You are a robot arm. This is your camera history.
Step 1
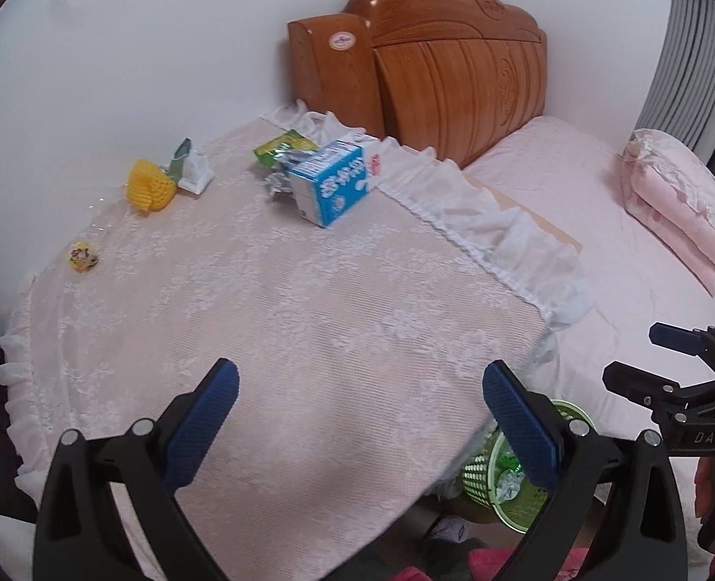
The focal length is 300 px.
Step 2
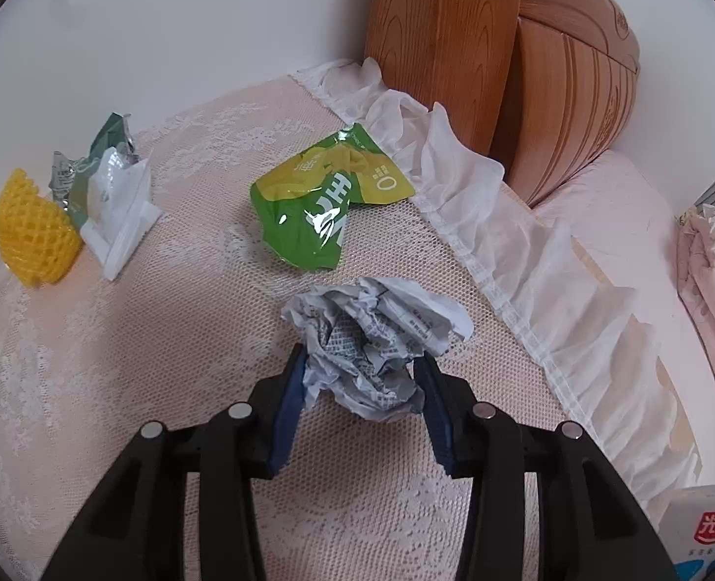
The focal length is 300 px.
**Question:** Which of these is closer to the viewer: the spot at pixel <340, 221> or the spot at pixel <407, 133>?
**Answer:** spot at pixel <340, 221>

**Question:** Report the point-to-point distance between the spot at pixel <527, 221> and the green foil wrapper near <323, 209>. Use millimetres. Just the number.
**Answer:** 134

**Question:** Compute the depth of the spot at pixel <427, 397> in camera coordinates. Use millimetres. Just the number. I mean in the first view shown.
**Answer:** 217

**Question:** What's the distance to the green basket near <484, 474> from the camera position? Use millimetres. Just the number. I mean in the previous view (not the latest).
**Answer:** 443

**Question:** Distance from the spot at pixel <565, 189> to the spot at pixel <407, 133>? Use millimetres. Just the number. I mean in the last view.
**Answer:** 766

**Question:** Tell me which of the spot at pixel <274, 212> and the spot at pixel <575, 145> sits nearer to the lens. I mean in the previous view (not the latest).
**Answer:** spot at pixel <274, 212>

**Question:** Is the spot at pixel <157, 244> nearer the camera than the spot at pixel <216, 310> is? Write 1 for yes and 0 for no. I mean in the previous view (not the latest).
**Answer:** 0

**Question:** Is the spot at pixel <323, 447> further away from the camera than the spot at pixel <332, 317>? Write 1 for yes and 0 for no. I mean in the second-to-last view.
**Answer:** 0

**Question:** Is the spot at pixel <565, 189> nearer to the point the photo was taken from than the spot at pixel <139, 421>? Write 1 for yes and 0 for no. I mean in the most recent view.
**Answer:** 0

